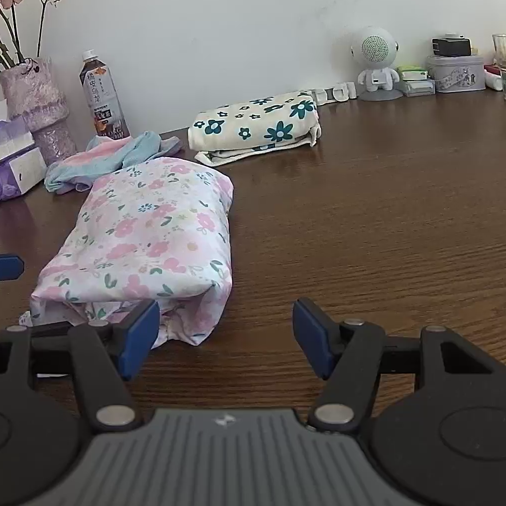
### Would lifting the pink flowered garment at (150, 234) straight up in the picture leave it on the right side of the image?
no

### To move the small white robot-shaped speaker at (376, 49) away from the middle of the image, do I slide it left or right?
right

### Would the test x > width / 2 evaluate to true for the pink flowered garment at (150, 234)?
no

